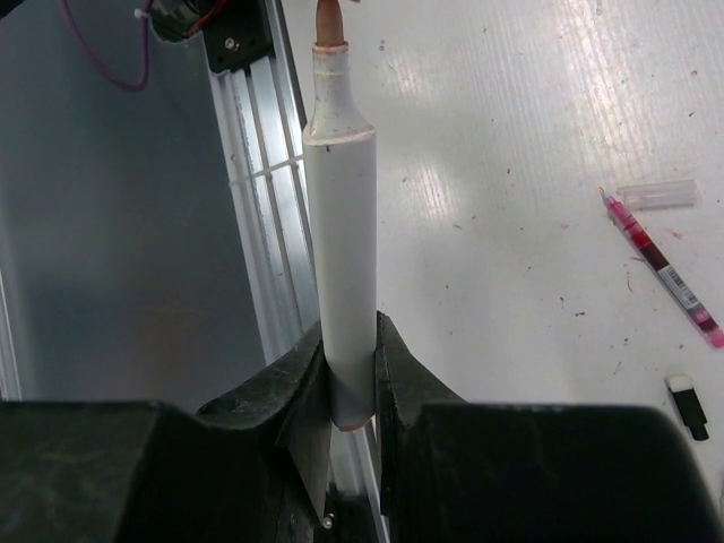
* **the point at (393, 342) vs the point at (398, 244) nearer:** the point at (393, 342)
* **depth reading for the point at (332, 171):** 7.3 cm
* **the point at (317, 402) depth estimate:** 9.7 cm
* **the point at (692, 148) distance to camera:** 28.2 cm
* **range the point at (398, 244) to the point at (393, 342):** 25.7 cm
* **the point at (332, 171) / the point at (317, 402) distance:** 5.1 cm
